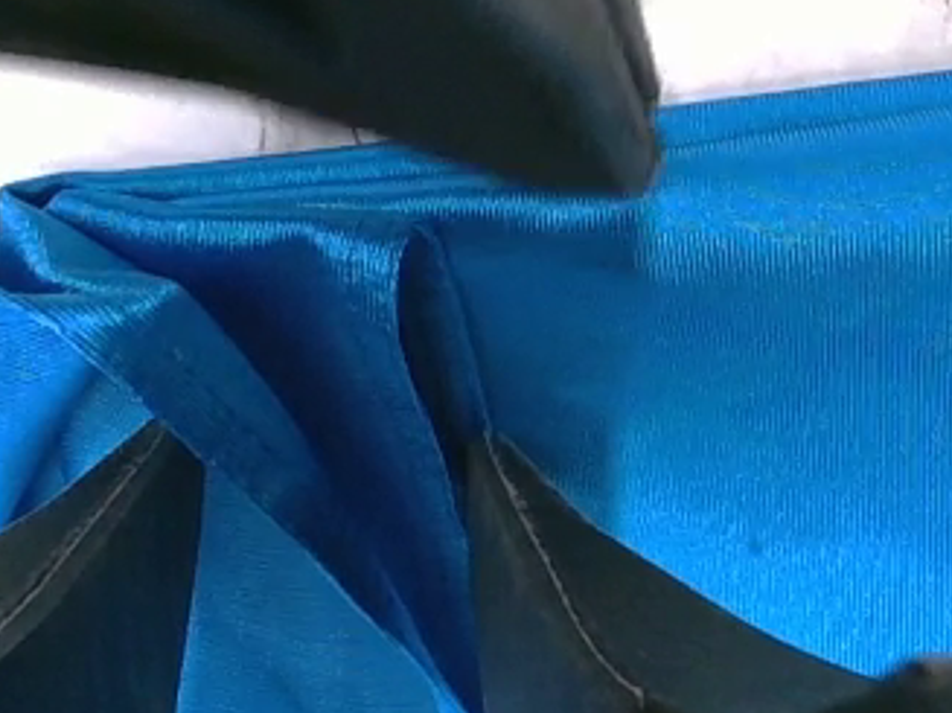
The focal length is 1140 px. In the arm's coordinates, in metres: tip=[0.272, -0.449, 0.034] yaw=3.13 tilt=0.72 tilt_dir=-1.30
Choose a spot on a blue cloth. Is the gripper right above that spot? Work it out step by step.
Blue cloth: at (924, 373)
Where the gripper would land: (322, 460)
Gap right in the picture ≈ 0.074 m
Gap up in the picture ≈ 0.013 m
Picture right, in the arm's axes = (cos(yaw), sin(yaw)) = (cos(3.13), sin(3.13)) = (-1.000, 0.012)
Picture up, in the arm's axes = (-sin(yaw), cos(yaw)) = (-0.012, -1.000)
Move = gap right × picture right + gap up × picture up = 0.074 × (-1.000, 0.012) + 0.013 × (-0.012, -1.000) = (-0.074, -0.012) m
New position = tip + move = (0.272, -0.449) + (-0.074, -0.012) = (0.198, -0.461) m
Distance to move = √((-0.074)² + (-0.012)²) = 0.075 m
Lined up (within 0.02 m)? 0.075 ≥ 0.02, so no
